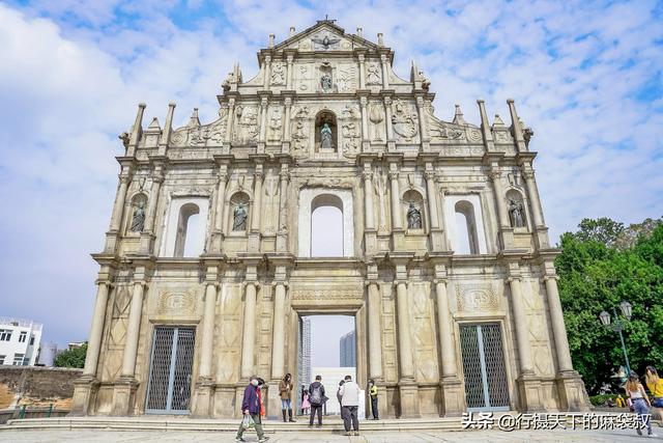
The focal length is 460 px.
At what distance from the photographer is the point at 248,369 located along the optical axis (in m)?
14.8

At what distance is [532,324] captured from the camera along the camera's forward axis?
51.3ft

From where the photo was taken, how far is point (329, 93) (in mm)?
19750

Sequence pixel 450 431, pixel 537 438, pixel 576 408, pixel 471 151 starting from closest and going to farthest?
pixel 537 438 < pixel 450 431 < pixel 576 408 < pixel 471 151

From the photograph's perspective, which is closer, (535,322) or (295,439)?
(295,439)

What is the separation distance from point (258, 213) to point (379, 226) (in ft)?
14.9

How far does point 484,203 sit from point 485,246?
172 cm

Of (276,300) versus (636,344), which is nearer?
(276,300)

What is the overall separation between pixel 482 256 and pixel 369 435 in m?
8.31

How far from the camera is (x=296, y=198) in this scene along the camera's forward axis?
1775 cm

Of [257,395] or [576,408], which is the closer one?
[257,395]

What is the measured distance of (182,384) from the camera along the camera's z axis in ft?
50.4

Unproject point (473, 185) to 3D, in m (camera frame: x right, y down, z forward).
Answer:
(5.59, -1.42, 18.00)

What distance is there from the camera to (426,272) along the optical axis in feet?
53.4

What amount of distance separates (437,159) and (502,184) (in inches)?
106

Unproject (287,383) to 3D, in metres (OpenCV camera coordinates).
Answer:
(-1.28, 4.68, 13.29)

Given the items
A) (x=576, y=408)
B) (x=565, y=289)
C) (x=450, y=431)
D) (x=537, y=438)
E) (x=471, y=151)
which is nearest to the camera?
(x=537, y=438)

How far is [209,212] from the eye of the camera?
17.7 metres

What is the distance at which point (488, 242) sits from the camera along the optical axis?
17125 mm

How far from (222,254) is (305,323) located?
13.7 ft

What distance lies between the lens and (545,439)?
8.52 meters

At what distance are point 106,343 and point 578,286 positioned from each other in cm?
2259

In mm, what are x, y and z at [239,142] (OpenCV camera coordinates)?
(-3756, -3225, 18797)
